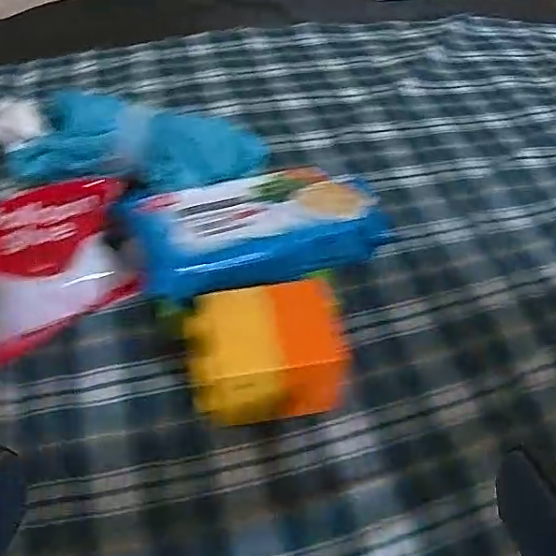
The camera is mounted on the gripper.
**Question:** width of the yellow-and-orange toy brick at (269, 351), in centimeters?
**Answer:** Around 4.6 cm, I'd say.

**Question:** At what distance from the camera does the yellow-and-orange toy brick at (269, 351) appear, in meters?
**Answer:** The yellow-and-orange toy brick at (269, 351) sits about 0.165 m away.

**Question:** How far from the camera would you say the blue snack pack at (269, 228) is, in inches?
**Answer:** It's roughly 7.4 in from the lens.

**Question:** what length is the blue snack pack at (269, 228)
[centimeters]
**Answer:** It's 8.3 cm long.

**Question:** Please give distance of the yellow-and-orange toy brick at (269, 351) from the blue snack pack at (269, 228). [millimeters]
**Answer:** ~43 mm

